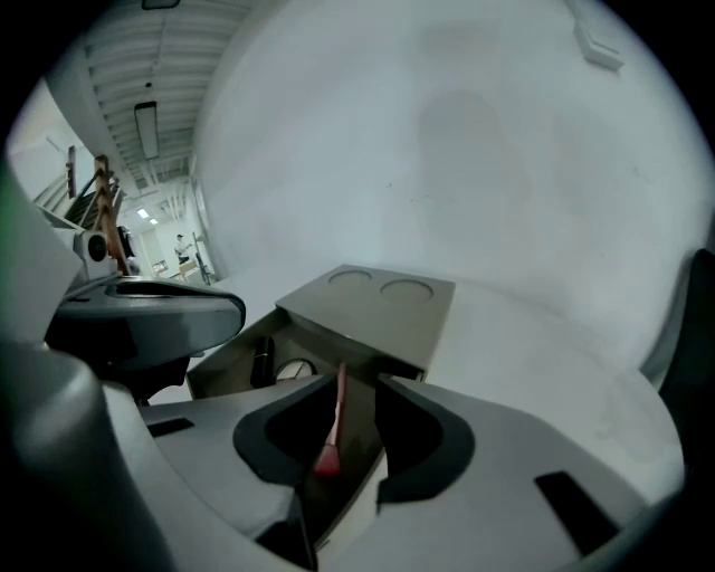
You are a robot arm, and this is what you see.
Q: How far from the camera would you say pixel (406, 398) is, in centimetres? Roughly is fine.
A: Roughly 7 centimetres.
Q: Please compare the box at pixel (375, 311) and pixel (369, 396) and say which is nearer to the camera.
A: Closer: pixel (369, 396)
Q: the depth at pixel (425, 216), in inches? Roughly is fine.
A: 14 inches.
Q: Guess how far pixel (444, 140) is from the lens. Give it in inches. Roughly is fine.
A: Close to 10 inches.
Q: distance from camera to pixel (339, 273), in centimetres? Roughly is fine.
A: Its depth is about 33 centimetres.
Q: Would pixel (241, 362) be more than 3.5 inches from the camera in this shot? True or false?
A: True.
